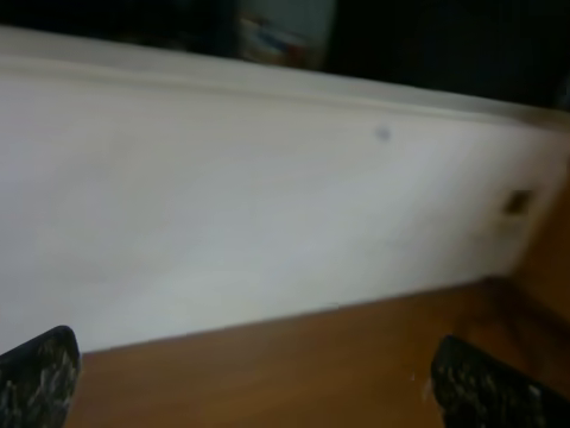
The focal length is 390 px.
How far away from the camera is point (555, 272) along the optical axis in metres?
0.925

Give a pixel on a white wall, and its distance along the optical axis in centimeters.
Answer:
(179, 203), 46.5 centimeters

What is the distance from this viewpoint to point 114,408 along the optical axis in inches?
17.95

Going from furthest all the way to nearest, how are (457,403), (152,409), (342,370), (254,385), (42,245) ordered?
(342,370), (254,385), (152,409), (42,245), (457,403)

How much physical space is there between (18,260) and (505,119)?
76.0 cm

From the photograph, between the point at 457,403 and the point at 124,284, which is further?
the point at 124,284

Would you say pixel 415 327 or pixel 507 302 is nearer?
pixel 415 327

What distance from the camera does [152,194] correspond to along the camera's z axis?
44.1 cm

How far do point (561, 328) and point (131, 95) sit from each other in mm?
954

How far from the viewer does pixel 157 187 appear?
1.442 ft

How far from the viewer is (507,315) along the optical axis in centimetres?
84.6

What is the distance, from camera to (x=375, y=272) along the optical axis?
2.395 feet

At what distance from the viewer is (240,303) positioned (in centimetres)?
60.2

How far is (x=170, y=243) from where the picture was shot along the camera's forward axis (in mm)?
486

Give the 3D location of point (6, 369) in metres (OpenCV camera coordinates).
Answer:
(-0.050, 0.028, 0.066)

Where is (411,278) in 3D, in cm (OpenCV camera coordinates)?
(25.7, 13.2, 80.1)

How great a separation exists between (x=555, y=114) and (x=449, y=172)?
316mm

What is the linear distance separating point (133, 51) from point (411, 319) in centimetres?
65.6
